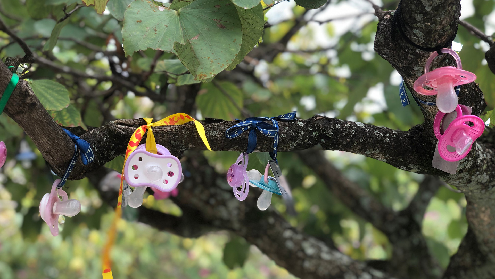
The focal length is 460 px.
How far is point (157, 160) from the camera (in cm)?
33.4
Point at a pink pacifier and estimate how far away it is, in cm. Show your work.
Pixel: (443, 82)
Opposite edges: (436, 107), (457, 53)
Size in pixels = √((457 − 436)² + (107 − 53)²) = 58 px
Actual size ≈ 4.2 cm
Distance = focal length × actual size / size in pixels = 460 × 4.2 / 58 = 33.3 cm
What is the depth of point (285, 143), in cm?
40.1
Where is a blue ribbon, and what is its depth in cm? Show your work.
Pixel: (260, 128)
Opposite edges: (225, 136), (295, 119)
Size in pixels = √((295 − 225)² + (136 − 119)²) = 72 px
Actual size ≈ 5.9 cm
Distance = focal length × actual size / size in pixels = 460 × 5.9 / 72 = 37.7 cm
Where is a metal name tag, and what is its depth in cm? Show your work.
Pixel: (282, 187)
Opposite edges: (272, 160), (294, 215)
Size in pixels = √((294 − 272)² + (215 − 160)²) = 59 px
Actual size ≈ 5.2 cm
Distance = focal length × actual size / size in pixels = 460 × 5.2 / 59 = 40.5 cm
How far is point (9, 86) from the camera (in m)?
0.34
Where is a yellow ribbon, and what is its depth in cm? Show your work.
Pixel: (149, 149)
Opposite edges: (102, 274), (176, 113)
Size in pixels = √((176 − 102)² + (274 − 113)²) = 177 px
Actual size ≈ 13.4 cm
Distance = focal length × actual size / size in pixels = 460 × 13.4 / 177 = 34.8 cm
